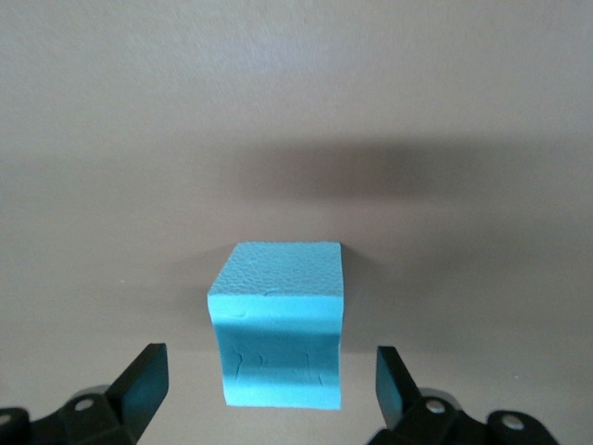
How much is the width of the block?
Roughly 59 millimetres.

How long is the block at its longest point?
It measures roughly 86 millimetres.

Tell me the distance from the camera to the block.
Roughly 161 millimetres from the viewpoint.

